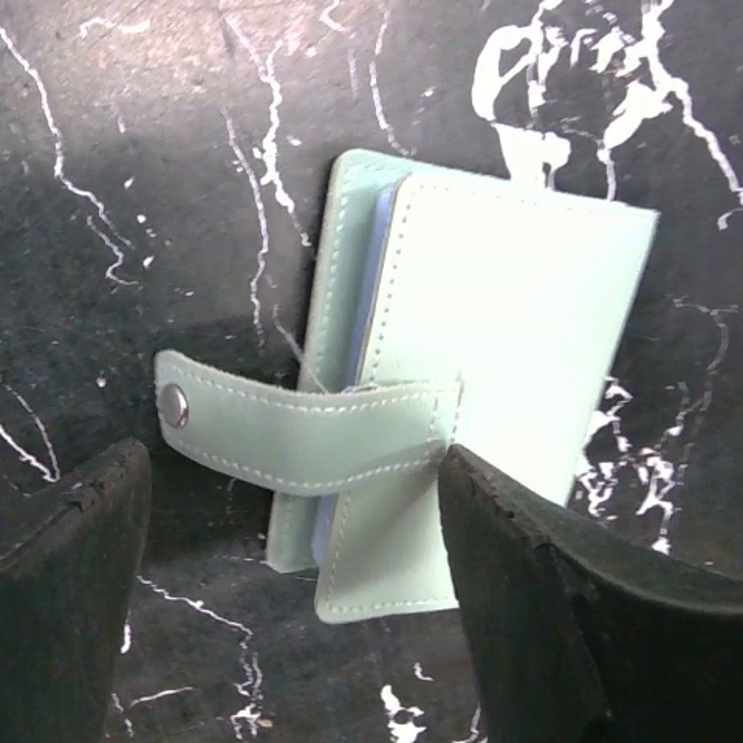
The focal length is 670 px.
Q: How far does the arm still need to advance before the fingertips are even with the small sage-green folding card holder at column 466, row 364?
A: 16 millimeters.
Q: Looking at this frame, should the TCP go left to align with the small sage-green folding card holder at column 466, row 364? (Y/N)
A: N
